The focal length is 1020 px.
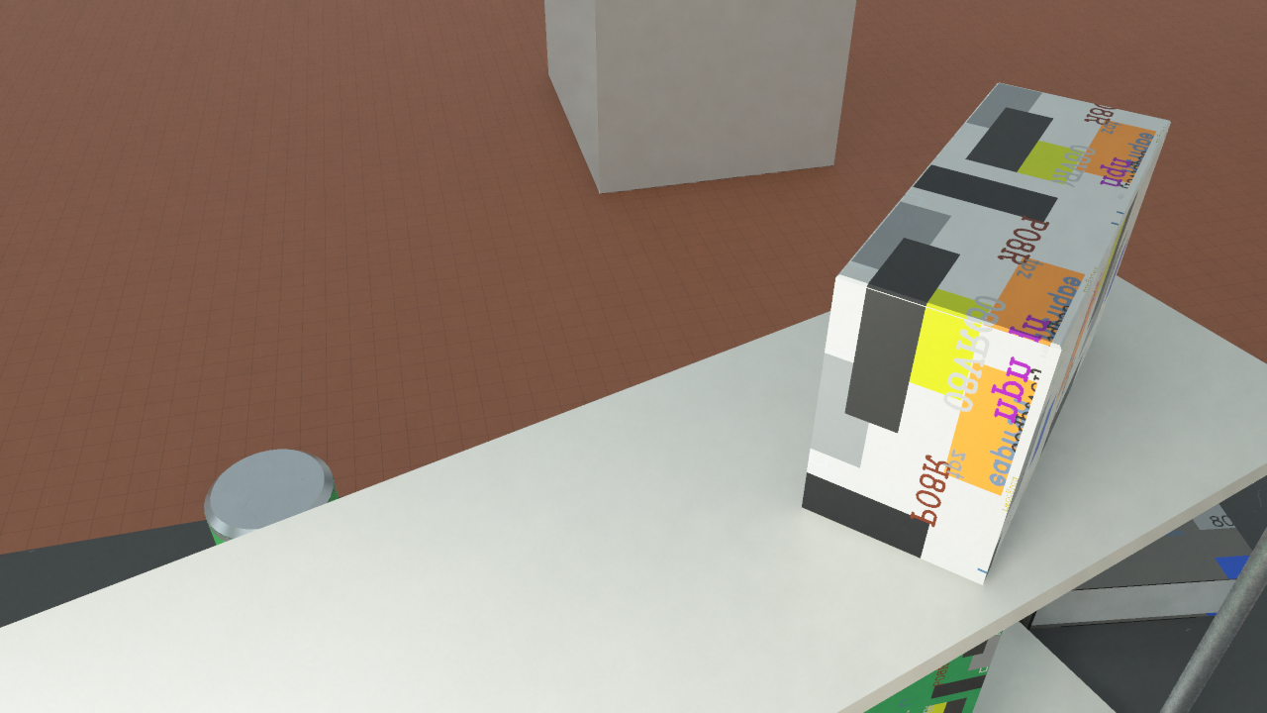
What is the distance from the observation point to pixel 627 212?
237.5cm

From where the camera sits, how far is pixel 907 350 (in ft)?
0.961

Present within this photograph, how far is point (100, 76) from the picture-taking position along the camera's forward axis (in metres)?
2.976

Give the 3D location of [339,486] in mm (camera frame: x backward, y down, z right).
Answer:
(-1689, 216, -489)

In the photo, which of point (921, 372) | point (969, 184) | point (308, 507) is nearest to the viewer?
point (921, 372)

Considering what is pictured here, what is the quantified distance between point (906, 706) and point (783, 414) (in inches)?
5.68

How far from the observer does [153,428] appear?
5.907 feet

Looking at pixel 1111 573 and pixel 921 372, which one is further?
pixel 1111 573

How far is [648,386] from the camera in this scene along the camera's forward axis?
1.328ft

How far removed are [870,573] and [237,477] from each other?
1.169ft

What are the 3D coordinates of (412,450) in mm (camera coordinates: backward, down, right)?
(-1757, 162, -382)

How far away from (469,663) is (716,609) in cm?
7.8

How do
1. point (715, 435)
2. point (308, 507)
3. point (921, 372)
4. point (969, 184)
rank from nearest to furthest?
point (921, 372), point (969, 184), point (715, 435), point (308, 507)

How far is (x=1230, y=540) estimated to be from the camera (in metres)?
0.619

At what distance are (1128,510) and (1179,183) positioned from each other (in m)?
2.466

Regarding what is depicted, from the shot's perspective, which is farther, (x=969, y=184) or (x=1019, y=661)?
(x=1019, y=661)

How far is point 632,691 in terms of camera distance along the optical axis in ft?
0.977

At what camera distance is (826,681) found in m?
0.300

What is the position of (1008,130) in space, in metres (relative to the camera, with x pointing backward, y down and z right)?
(-0.364, -0.081, 0.134)

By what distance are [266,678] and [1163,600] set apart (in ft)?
1.727

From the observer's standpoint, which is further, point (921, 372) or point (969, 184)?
point (969, 184)

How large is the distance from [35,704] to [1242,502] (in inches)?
27.92

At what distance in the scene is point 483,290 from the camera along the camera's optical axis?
2129 millimetres
